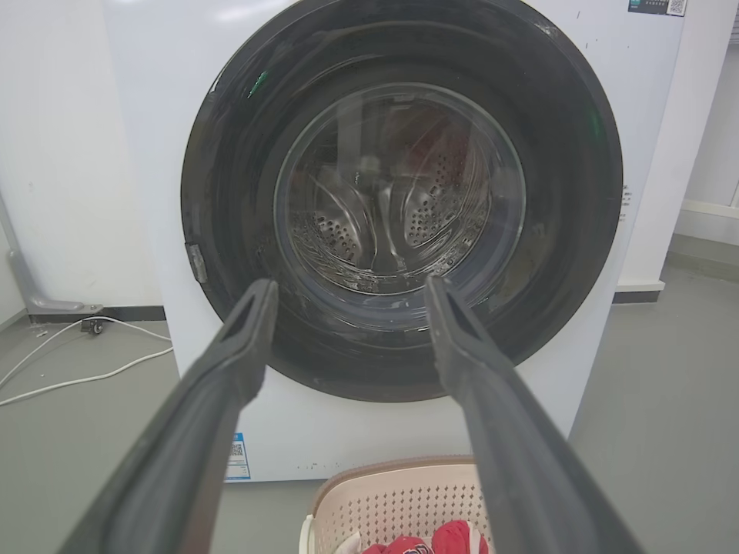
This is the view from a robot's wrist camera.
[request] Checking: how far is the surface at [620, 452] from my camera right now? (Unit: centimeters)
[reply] 72.7
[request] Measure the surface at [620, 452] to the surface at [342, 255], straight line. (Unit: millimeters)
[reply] 664
